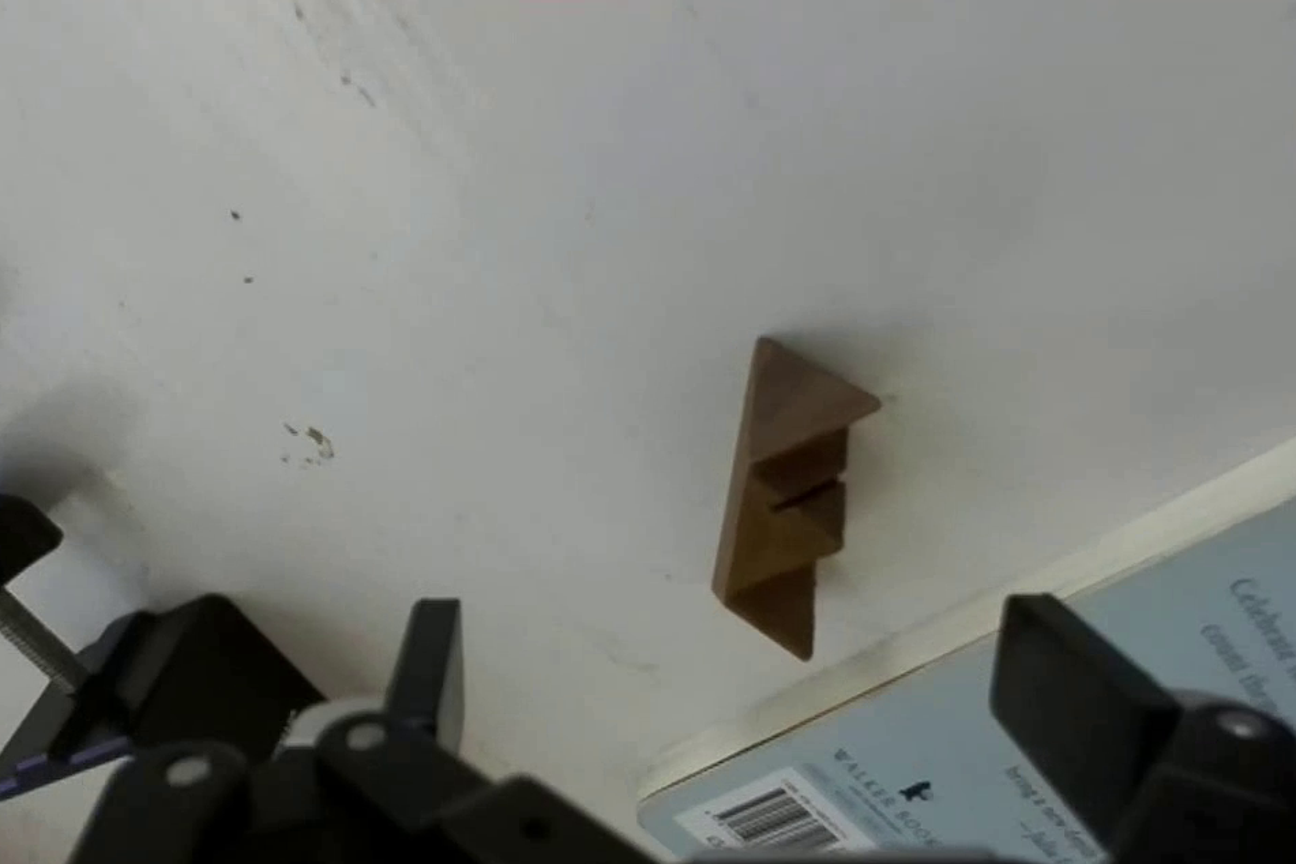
After rotating the frame by 180°, which direction from the book at 1291,656, left or right, would you look to find the brown block at 770,530?
Right.
If the brown block at 770,530 stays put and the book at 1291,656 is nudged sideways toward it, is the book at 1291,656 nudged left or right?
Left.
